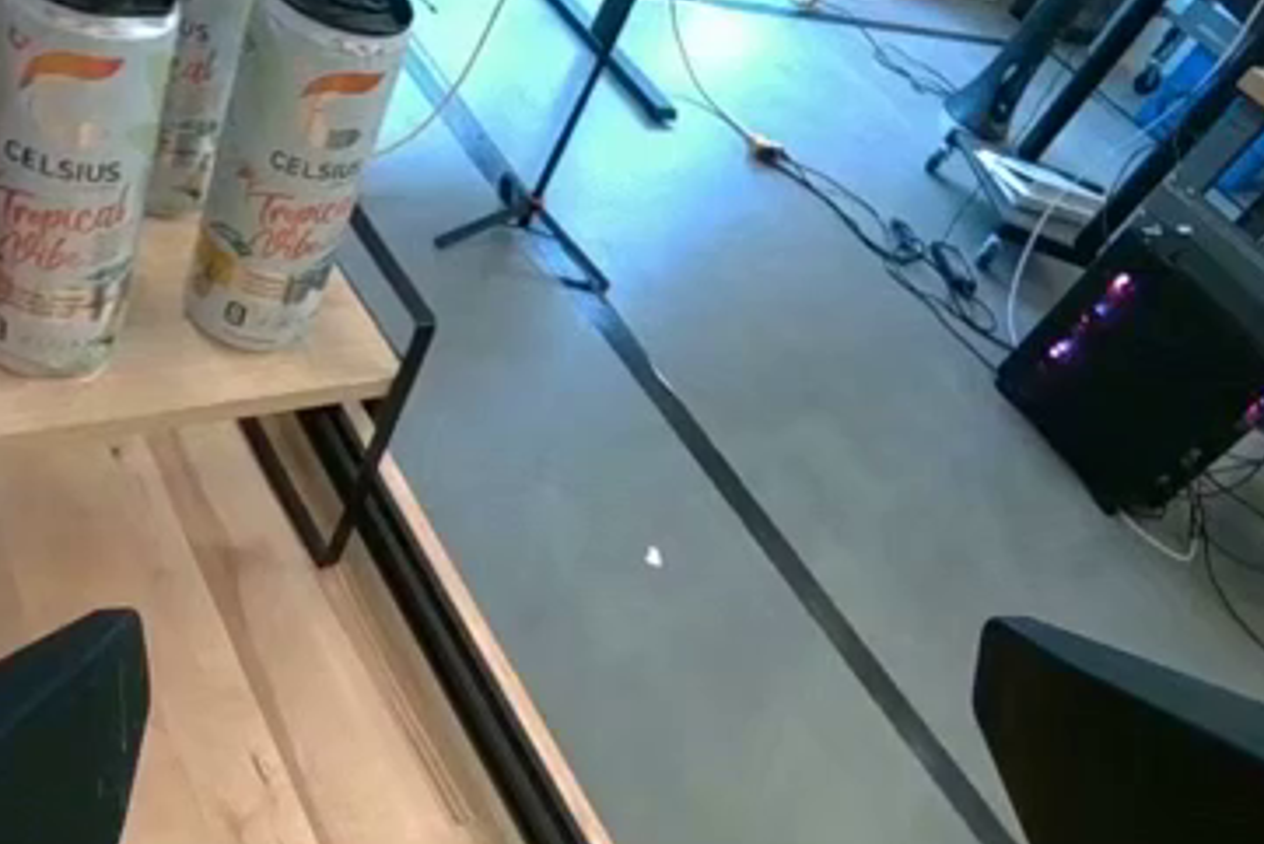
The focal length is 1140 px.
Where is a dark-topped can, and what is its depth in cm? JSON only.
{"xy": [327, 40], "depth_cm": 38.8}
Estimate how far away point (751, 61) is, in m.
3.816
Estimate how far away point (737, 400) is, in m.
2.417
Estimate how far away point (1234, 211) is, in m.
3.116
